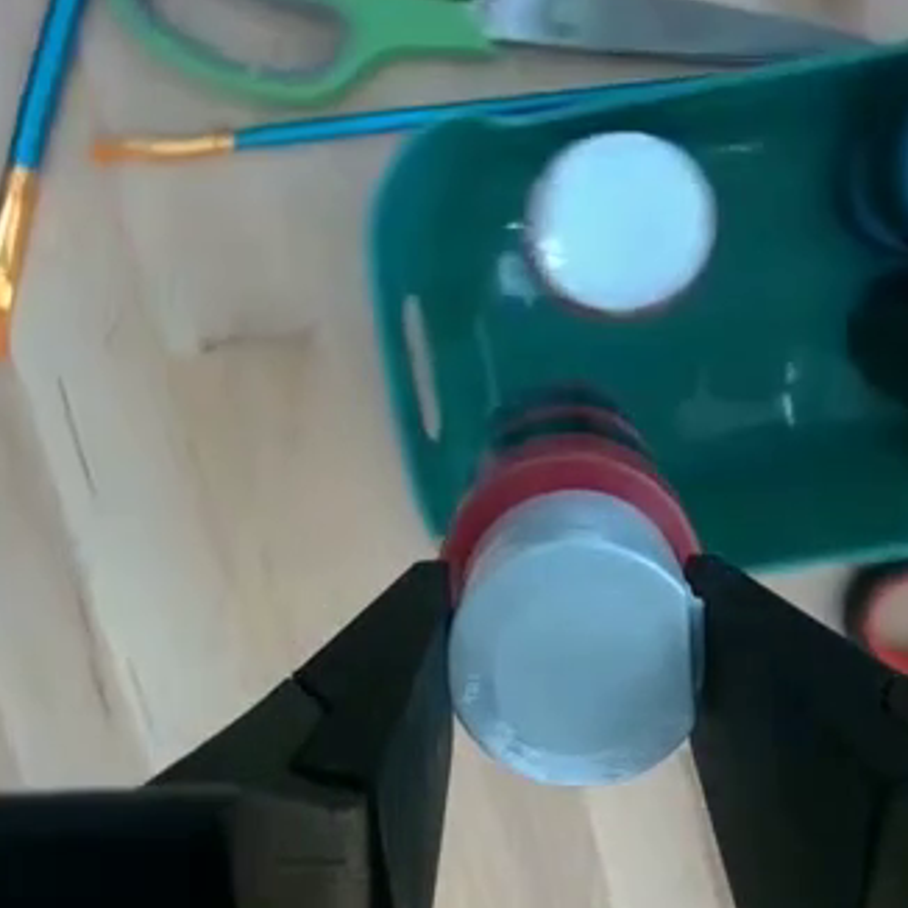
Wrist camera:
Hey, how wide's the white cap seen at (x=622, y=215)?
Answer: 2.9 centimetres
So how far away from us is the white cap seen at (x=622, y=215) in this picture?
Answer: 13.8 centimetres
